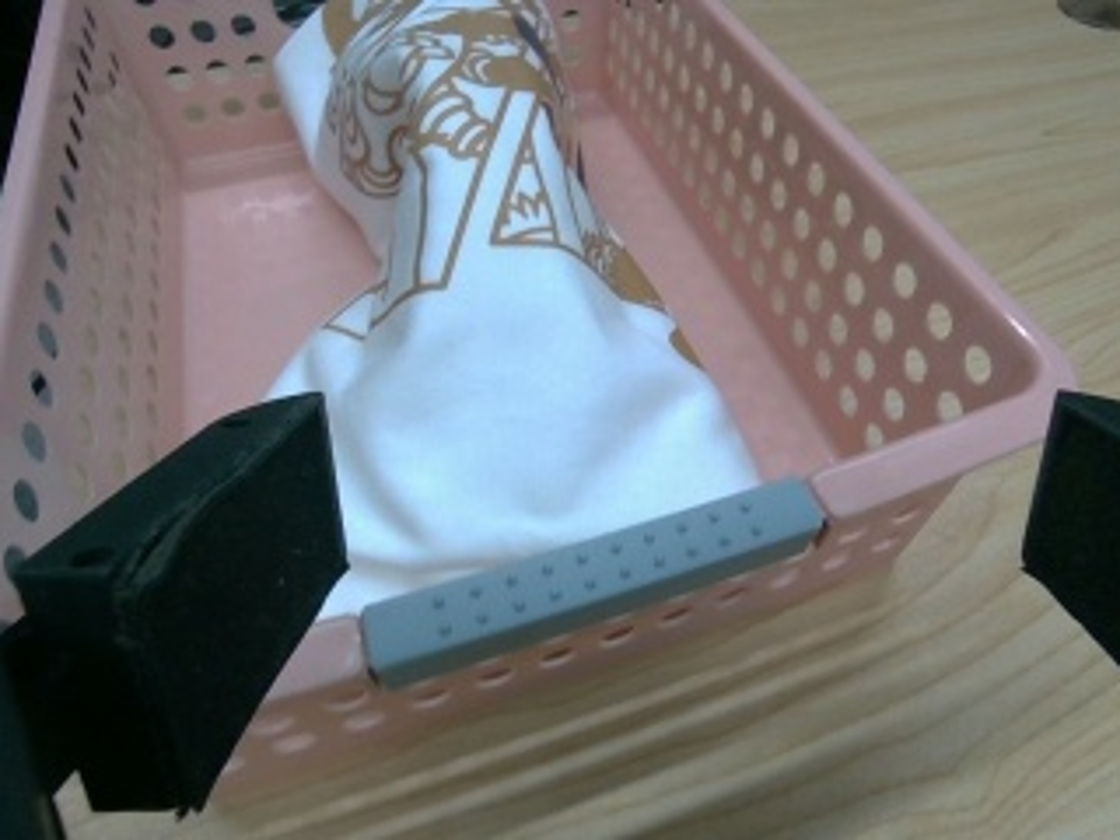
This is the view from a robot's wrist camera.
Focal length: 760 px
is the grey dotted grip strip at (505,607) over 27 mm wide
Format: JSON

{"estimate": false}

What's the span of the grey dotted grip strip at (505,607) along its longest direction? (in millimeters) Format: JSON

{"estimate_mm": 78}

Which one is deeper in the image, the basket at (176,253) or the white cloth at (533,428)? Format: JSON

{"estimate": "basket"}

